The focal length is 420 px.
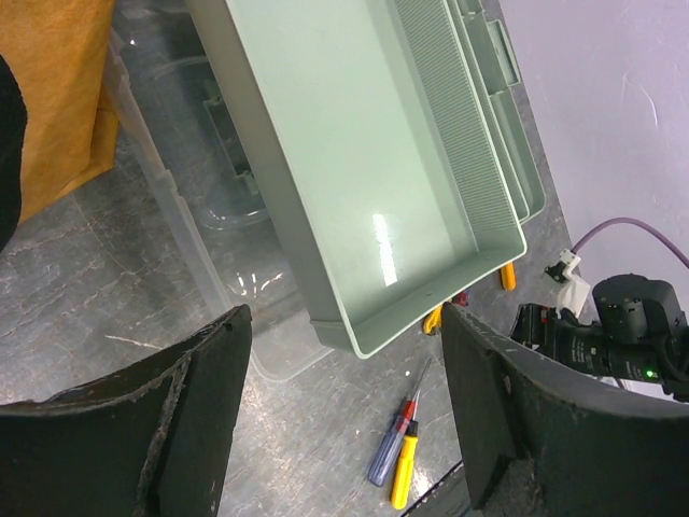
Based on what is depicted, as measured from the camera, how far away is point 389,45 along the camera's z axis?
0.311m

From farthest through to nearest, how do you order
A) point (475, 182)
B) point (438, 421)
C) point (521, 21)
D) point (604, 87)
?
1. point (521, 21)
2. point (604, 87)
3. point (438, 421)
4. point (475, 182)

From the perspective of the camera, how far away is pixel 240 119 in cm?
22.9

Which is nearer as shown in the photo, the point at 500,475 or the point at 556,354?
the point at 500,475

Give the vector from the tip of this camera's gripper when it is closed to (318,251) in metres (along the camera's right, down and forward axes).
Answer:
(-0.015, -0.024, 0.065)

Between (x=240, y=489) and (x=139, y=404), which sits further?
(x=240, y=489)

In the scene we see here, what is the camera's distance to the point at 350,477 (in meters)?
0.473

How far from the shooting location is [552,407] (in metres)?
0.068

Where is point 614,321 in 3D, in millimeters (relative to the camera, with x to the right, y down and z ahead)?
(281, 66, 447)

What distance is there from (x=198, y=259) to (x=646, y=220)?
0.735 m

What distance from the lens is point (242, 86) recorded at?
21.6 centimetres

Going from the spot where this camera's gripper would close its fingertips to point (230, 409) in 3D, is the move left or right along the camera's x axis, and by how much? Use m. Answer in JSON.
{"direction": "left", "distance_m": 0.033}

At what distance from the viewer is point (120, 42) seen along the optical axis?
0.388 m

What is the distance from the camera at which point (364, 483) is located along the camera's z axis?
48.2 cm

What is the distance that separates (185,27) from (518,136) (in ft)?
1.355

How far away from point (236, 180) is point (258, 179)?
214 millimetres

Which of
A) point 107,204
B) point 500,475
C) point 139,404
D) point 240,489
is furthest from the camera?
point 240,489

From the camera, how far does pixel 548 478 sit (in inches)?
2.75

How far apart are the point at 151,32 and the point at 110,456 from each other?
0.450m

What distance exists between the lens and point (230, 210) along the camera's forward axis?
1.412 ft

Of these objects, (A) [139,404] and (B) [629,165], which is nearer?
(A) [139,404]

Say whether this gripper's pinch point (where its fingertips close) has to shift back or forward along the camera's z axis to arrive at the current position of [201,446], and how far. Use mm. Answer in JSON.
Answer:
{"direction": "back", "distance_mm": 49}

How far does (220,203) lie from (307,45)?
0.666 feet

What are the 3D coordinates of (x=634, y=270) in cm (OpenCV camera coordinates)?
(51.4, 2.0, 75.8)

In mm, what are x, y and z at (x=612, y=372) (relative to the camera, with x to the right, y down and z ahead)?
(292, 126, 468)

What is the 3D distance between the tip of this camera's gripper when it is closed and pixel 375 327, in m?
0.116

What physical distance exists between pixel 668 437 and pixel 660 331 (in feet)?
1.560
